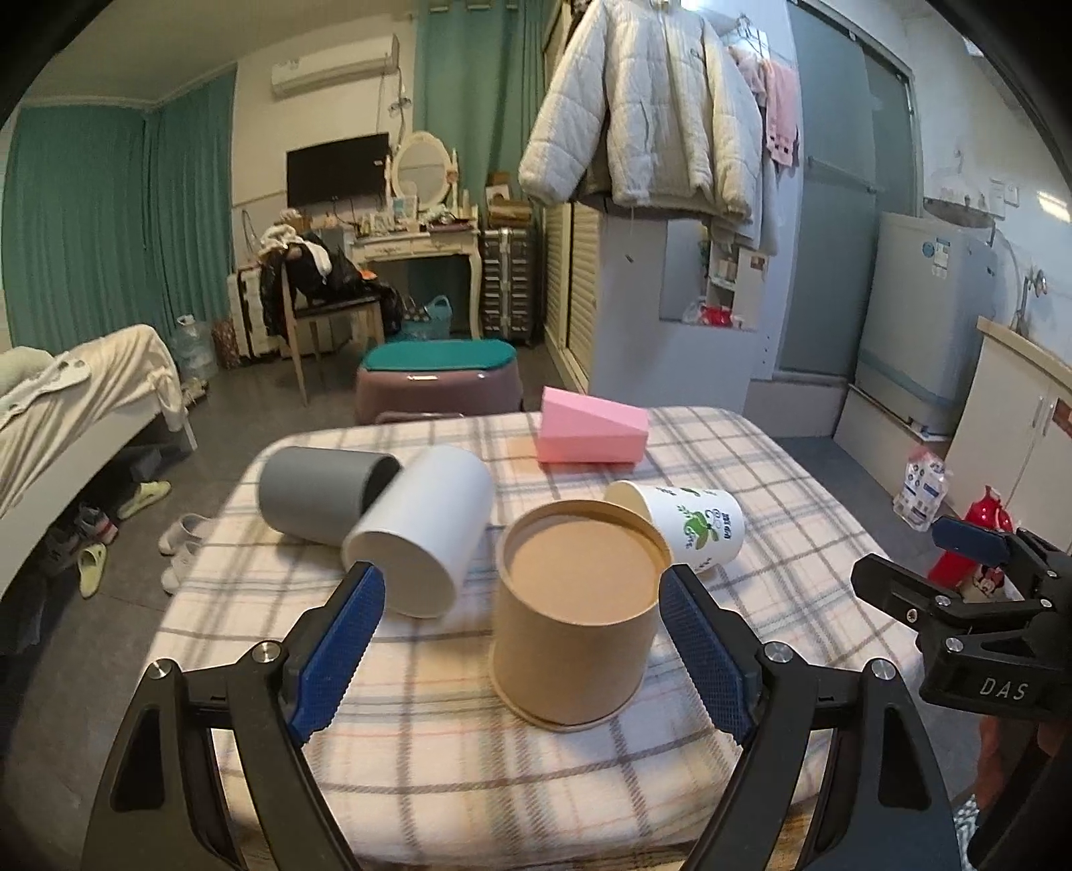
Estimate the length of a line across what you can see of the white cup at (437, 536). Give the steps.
True span ≈ 6.5 cm
Edges: (384, 492), (470, 563)
Span in pixels = sqrt((470 - 384)^2 + (563 - 492)^2) = 112 px
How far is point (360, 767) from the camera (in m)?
0.149
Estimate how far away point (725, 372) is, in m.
1.302
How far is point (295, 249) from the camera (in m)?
1.349
